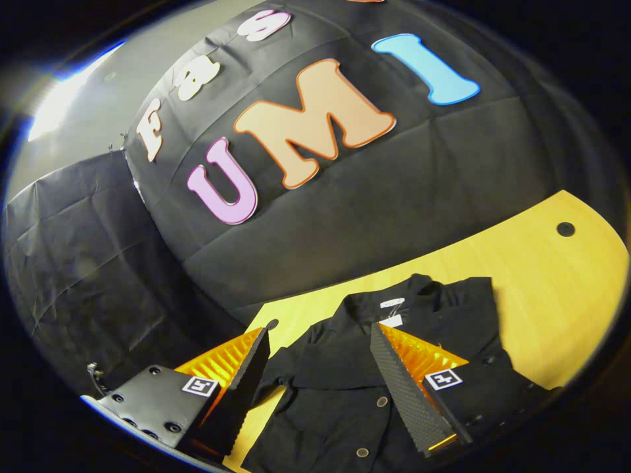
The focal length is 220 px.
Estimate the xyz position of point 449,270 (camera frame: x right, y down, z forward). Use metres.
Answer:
(0.318, 0.081, 0.435)

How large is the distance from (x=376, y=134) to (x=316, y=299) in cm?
56.9

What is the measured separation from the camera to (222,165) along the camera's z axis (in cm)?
62.5

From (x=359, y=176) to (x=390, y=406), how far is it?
0.557 meters

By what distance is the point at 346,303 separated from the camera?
0.505 m

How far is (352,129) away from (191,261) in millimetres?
905

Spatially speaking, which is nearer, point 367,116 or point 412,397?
point 412,397

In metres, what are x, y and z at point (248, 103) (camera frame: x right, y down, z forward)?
(-0.189, -0.450, 0.501)

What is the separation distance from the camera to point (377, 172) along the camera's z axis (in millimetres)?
507

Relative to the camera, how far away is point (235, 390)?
0.216ft

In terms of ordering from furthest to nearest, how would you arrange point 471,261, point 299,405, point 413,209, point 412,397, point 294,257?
point 294,257 > point 413,209 > point 471,261 > point 299,405 > point 412,397

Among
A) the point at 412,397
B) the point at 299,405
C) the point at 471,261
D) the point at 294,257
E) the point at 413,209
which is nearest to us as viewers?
the point at 412,397

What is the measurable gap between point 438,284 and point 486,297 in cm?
12.2

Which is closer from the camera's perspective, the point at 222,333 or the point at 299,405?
the point at 299,405

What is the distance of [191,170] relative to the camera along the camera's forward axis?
2.181 feet

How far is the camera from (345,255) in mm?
652

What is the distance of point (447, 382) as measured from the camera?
0.180 ft

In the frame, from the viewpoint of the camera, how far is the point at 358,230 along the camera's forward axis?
1.968 feet

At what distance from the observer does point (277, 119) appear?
509 millimetres

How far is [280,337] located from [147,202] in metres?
0.928

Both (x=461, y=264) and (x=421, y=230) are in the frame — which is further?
(x=421, y=230)

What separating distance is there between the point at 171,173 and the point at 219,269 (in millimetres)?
510

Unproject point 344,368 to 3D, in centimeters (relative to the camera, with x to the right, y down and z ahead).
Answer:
(5.4, 26.3, 31.7)
